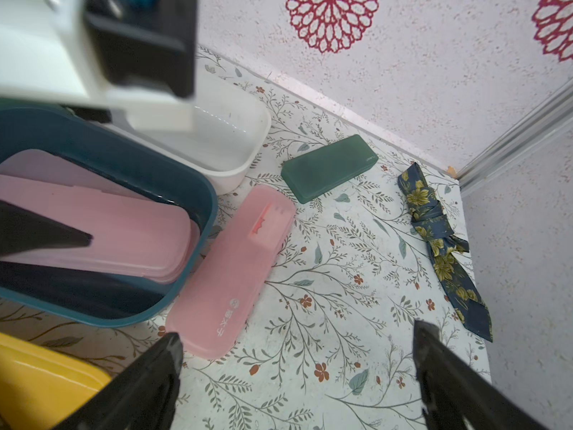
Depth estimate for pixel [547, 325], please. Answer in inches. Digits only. 13.6
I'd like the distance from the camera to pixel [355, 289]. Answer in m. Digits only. 0.348
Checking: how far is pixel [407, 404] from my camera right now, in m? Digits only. 0.295
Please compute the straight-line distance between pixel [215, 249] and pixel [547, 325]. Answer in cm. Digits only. 50.0
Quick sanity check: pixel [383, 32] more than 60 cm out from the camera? no
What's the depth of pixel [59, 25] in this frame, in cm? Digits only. 6.8
